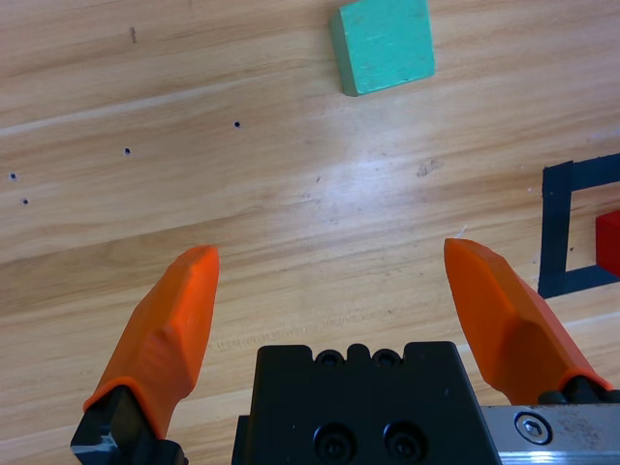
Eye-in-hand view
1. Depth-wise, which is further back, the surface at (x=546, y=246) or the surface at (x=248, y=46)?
the surface at (x=546, y=246)
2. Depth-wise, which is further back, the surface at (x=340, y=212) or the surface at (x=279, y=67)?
the surface at (x=340, y=212)
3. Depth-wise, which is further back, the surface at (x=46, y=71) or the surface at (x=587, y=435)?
the surface at (x=46, y=71)
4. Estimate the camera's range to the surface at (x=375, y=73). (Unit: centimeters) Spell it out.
eighteen centimetres
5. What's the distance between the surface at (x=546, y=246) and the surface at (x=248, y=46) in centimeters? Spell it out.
twenty-four centimetres
